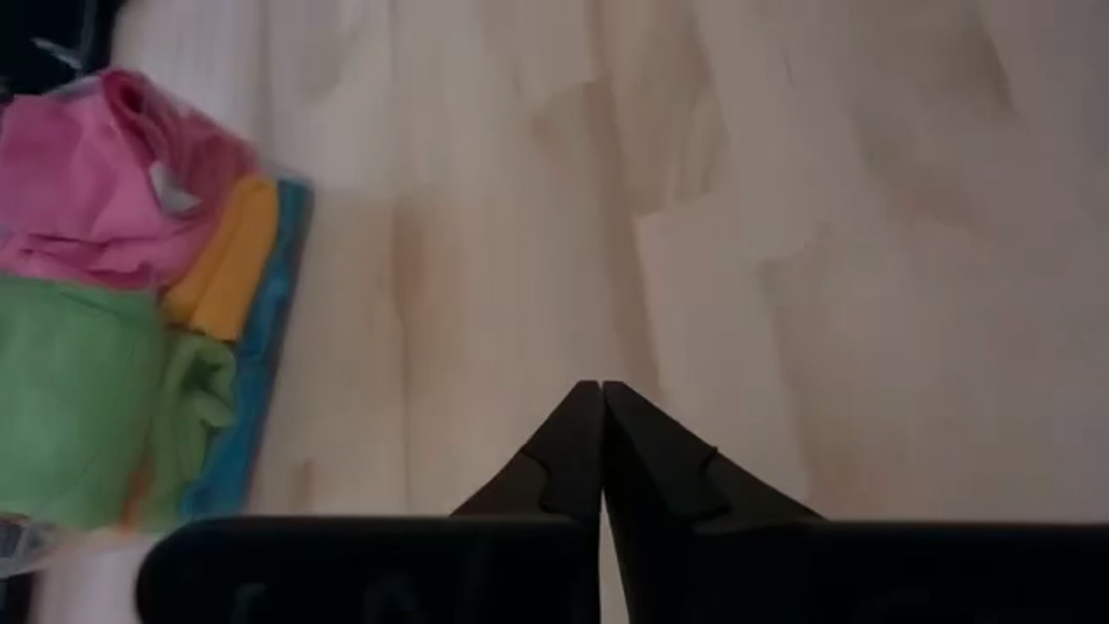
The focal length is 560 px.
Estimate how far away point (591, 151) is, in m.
0.265
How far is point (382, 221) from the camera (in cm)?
32.3
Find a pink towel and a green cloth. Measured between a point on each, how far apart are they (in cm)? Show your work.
Pink towel: pixel (90, 139), depth ≈ 29.6 cm
Green cloth: pixel (78, 330), depth ≈ 27.0 cm
Difference across the image ≈ 10.3 cm
Depth difference = 29.6 - 27.0 = 2.6 cm
Straight-line distance = √(difference across the image² + depth difference²) = √(10.3² + 2.6²) = 10.6 cm
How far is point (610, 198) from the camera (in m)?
0.255
